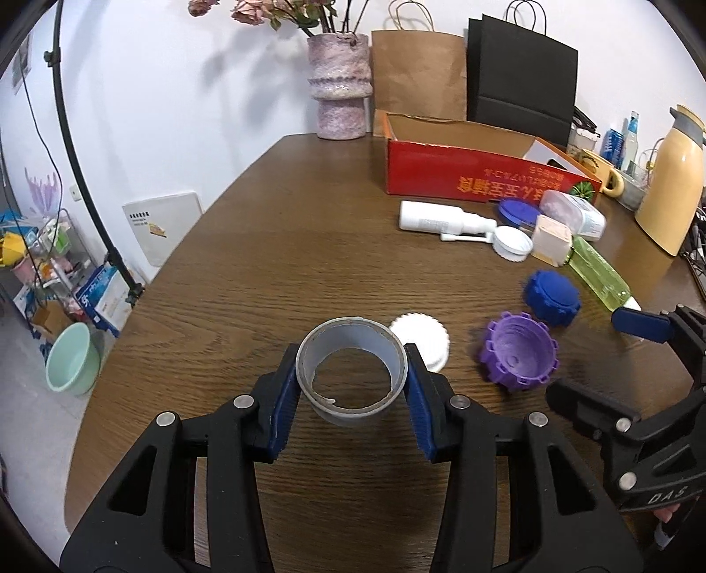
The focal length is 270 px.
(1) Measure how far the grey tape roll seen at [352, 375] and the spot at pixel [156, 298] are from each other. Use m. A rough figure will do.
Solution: 0.19
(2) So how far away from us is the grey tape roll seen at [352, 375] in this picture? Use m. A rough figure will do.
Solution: 0.15
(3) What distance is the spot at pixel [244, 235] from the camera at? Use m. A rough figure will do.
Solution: 0.27
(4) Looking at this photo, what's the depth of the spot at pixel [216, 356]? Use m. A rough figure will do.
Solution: 0.16
